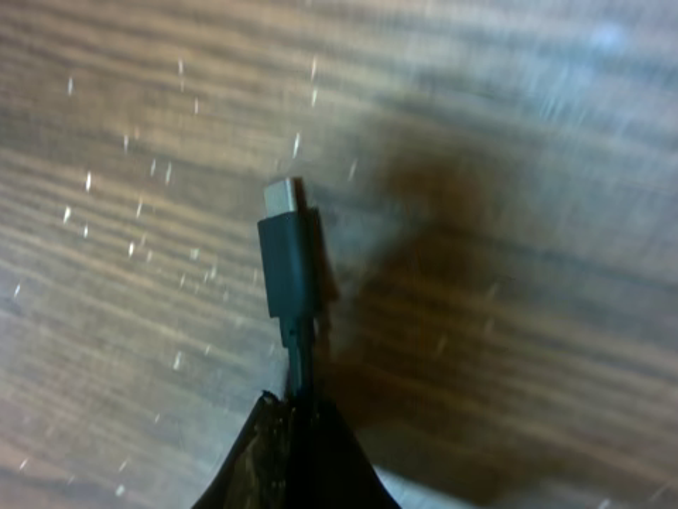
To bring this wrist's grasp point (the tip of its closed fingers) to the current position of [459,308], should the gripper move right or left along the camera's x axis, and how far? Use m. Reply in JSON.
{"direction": "right", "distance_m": 0.031}

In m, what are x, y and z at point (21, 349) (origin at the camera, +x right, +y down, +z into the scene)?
(-0.088, 0.027, 0.121)

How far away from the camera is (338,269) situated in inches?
3.91

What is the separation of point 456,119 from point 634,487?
0.08m

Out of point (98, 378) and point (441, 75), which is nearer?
point (441, 75)

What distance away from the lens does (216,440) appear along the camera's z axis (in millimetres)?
111

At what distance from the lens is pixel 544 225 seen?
90mm

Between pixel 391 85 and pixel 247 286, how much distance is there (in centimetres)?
5.3

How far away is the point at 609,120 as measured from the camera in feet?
0.28

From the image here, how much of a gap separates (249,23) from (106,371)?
0.09 metres

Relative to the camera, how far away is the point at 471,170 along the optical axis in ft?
0.30

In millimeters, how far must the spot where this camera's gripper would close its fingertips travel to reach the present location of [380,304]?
28

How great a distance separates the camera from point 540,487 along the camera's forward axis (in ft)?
0.32

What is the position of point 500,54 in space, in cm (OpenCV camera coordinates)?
(3.0, -3.8, 8.8)

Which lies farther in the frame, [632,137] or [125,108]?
[125,108]

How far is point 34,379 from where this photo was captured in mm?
122

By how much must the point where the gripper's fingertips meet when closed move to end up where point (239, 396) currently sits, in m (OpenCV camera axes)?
(-0.018, -0.001, 0.013)

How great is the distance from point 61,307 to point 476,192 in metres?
0.11

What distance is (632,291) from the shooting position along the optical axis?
0.09 m

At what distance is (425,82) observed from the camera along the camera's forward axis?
9.1 cm

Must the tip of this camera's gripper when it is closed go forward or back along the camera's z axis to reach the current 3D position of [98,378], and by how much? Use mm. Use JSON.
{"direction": "forward", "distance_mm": 22}

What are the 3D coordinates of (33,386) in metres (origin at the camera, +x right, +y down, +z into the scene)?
(-0.086, 0.037, 0.122)

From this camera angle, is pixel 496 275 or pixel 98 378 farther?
pixel 98 378

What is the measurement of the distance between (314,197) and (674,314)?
7.1 cm

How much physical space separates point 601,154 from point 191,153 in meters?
0.08
